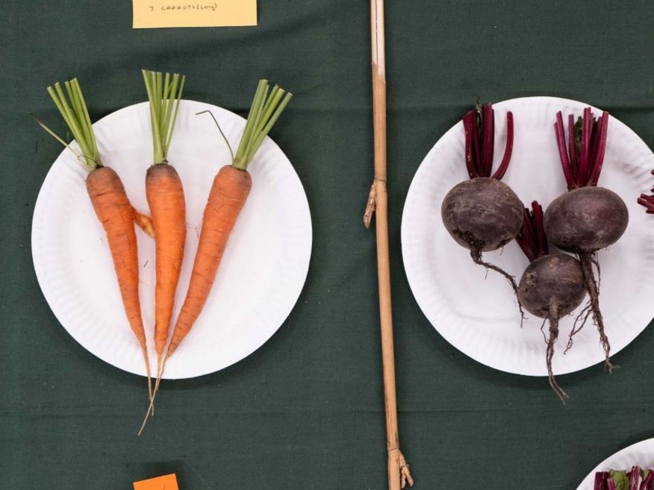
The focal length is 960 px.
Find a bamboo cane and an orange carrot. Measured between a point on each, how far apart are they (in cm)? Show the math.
Bamboo cane: pixel (386, 312), depth ~ 81.6 cm
Orange carrot: pixel (106, 203), depth ~ 79.4 cm
Gap in the image plane ~ 24.9 cm
Depth gap = 81.6 - 79.4 = 2.2 cm
Straight-line distance = sqrt(gap in the image plane**2 + depth gap**2) = sqrt(24.9**2 + 2.2**2) = 25.0 cm
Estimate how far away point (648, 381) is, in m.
0.835
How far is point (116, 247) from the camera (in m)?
0.802
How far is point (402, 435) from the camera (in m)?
0.836
